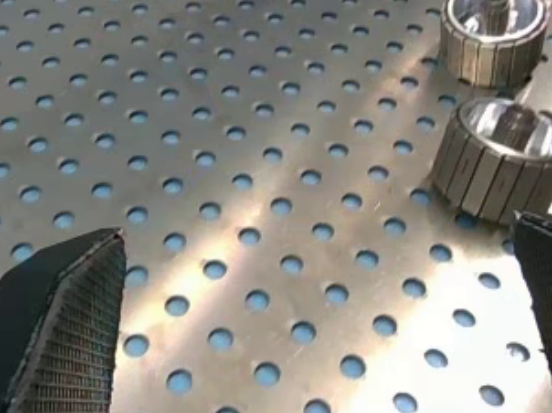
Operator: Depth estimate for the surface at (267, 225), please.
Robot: 206 mm
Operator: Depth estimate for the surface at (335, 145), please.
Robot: 229 mm
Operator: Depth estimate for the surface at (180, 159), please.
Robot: 220 mm
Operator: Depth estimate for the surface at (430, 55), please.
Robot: 262 mm
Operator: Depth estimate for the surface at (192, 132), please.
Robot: 227 mm
